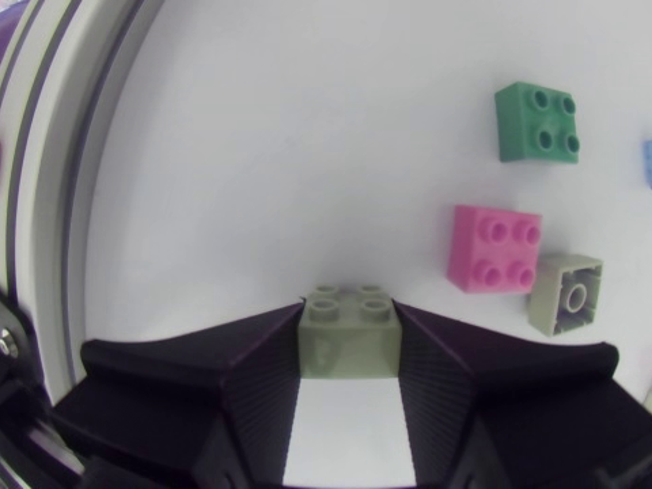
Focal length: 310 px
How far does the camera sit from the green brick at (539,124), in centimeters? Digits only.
9.0
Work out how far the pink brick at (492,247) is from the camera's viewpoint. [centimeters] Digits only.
9.9
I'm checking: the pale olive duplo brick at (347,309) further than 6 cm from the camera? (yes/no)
Yes.
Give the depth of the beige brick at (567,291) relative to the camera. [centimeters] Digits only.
10.2
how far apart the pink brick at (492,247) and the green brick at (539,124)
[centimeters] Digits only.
5.3
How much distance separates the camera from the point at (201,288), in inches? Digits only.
4.8
